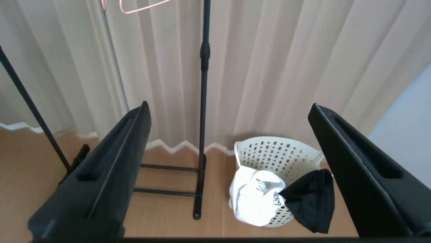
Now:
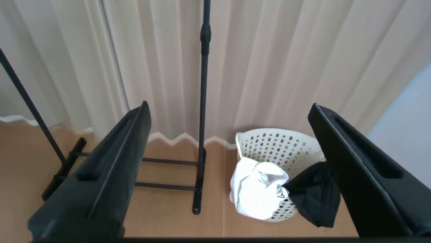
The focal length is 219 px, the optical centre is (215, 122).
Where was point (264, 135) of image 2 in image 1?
[262, 143]
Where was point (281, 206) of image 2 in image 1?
[278, 212]
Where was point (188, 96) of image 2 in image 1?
[188, 105]
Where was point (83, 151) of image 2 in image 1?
[86, 158]
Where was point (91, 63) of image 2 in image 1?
[94, 74]
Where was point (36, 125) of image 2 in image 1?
[40, 132]
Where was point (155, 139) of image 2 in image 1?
[156, 146]
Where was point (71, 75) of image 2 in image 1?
[75, 84]
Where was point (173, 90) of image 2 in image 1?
[174, 99]
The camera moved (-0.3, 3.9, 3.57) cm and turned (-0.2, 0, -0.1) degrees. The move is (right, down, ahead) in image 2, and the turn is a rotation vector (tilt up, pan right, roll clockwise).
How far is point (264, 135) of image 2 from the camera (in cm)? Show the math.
Same point in image 1: (262, 143)
Lens distortion: small
With the camera's turn undone = (262, 143) rotated by (0.2, 0, 0.1) degrees = (262, 142)
Parallax in y = 142 - 135 = 7 px, too small to triangulate
Depth ~ 112.1 cm
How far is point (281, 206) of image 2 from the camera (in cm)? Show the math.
Same point in image 1: (278, 212)
Lens distortion: small
With the camera's turn undone = (278, 212) rotated by (0.2, 0, 0.1) degrees = (278, 211)
Parallax in y = 211 - 206 = 5 px, too small to triangulate
Depth ~ 85.2 cm
